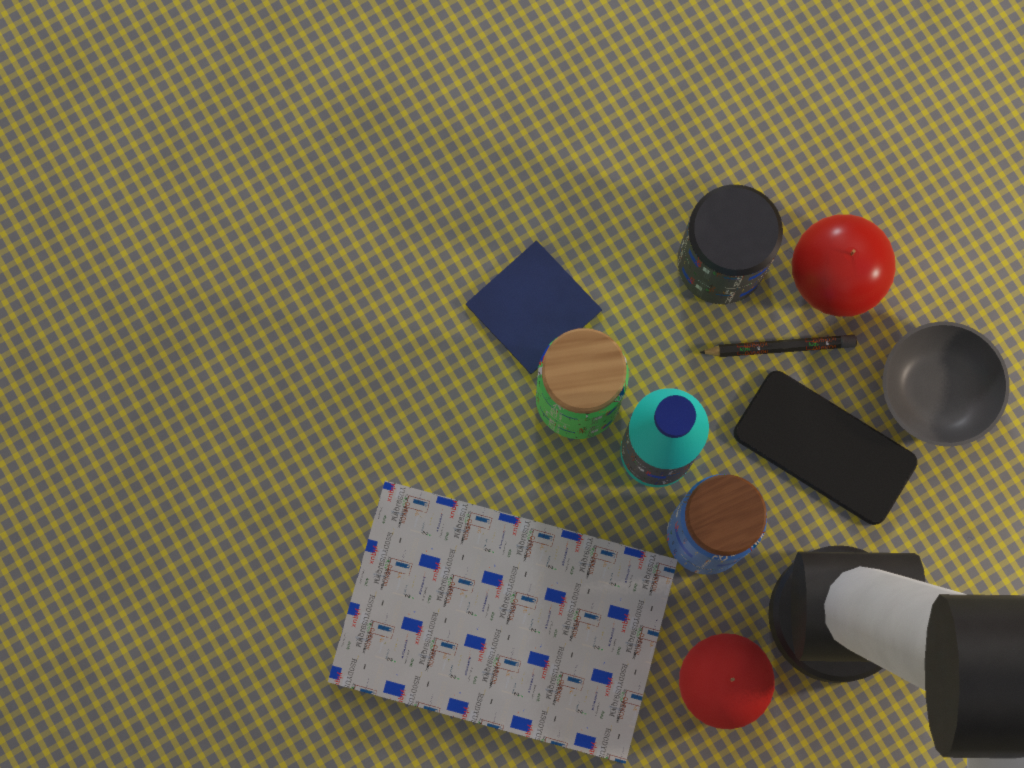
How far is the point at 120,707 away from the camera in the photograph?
161.0cm

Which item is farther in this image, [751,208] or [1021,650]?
[751,208]

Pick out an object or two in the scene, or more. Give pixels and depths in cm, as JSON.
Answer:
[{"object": "phone", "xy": [825, 447], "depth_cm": 164.3}, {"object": "jar", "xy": [581, 383], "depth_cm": 152.8}]

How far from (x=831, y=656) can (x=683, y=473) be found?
0.20 meters

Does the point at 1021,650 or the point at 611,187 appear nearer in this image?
the point at 1021,650

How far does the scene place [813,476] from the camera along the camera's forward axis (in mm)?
1638

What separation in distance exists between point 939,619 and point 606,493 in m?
0.63

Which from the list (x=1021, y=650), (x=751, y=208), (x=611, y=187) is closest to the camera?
(x=1021, y=650)

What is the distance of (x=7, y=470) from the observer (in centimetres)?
164.4

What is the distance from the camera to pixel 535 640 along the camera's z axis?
1.61m

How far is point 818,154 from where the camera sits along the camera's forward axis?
1.70 m

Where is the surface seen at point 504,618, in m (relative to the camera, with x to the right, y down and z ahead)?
(-0.006, 0.188, 1.609)

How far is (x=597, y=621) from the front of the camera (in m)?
1.61

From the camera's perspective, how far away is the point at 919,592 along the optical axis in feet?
4.07

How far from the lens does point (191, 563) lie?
1631 millimetres

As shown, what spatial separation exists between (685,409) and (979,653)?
0.51 m

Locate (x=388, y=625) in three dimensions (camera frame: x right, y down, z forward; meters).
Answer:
(-0.099, 0.193, 1.607)

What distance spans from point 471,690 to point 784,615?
255mm
